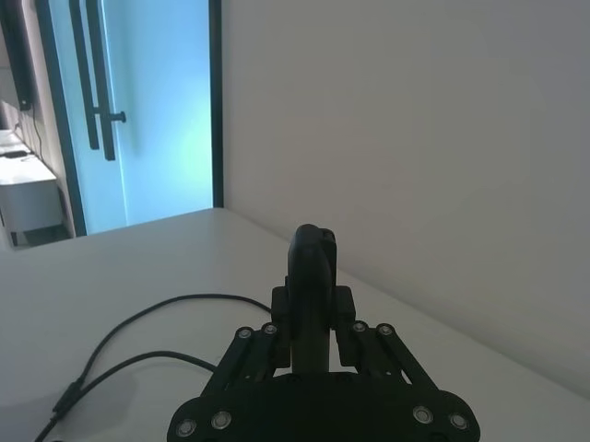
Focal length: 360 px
Question: What's the camera depth reading for point (406, 337)?
Answer: 41.8 centimeters

Question: In terms of depth, which comes first from the camera: point (153, 380) or point (238, 109)?
Answer: Point (153, 380)

Question: what depth is point (319, 301) at
Answer: 15.4 centimeters

Question: Work out how far point (272, 419) is from the camera's viewpoint.
Answer: 9.9 centimeters

Question: Depth to point (242, 176), please.
Answer: 72.7 centimeters

Question: does point (28, 340) exceed 20 centimeters in distance from the camera
Reply YES or NO.
Answer: YES

Question: Straight-line distance, point (242, 176) to point (28, 340)?
Answer: 45.2 centimeters

